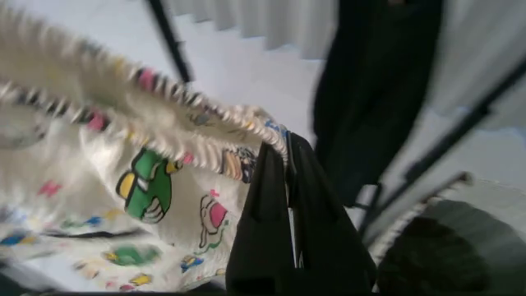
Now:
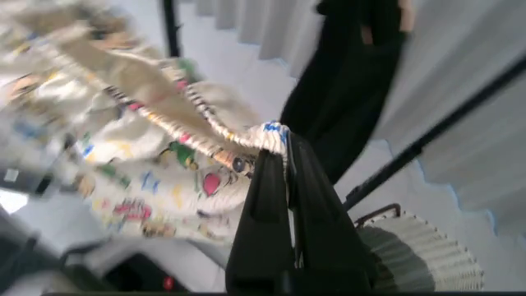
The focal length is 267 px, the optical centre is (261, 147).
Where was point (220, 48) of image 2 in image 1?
[226, 49]
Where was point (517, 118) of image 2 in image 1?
out of view
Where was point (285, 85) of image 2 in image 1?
[302, 68]
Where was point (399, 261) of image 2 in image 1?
[477, 231]
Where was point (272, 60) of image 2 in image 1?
[281, 47]
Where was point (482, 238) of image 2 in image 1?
out of view
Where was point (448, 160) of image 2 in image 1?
[506, 102]
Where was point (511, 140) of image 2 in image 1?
out of view
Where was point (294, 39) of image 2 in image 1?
[299, 18]
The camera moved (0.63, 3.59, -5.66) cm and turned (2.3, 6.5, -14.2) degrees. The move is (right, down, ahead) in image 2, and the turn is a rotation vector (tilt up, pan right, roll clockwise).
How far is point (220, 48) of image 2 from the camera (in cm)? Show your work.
Match in image 1: (226, 49)
Lens distortion: small
Without the rotation = (226, 49) rotated by (-2.3, -6.5, 14.2) degrees = (220, 50)
Disparity in y = 50 - 48 = 2 px, too small to triangulate
Depth by eye: about 162.3 cm
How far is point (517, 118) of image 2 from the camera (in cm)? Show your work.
Match in image 1: out of view, so can't triangulate
Depth by eye: about 97.5 cm
